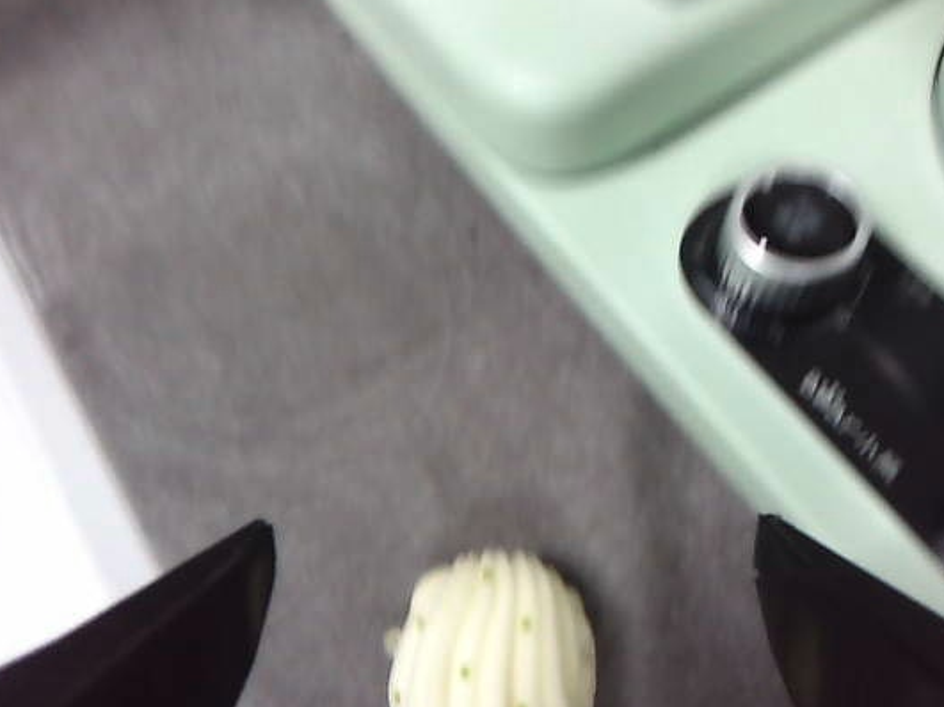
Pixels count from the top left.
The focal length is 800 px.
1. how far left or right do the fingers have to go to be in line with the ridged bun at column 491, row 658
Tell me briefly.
Should be 0.6 cm left.
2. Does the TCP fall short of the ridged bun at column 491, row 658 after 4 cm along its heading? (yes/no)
yes
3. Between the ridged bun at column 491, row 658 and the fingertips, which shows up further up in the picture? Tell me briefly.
In the picture, the fingertips appear further up.
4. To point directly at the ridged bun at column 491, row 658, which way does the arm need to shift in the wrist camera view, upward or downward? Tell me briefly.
Needs to go down.
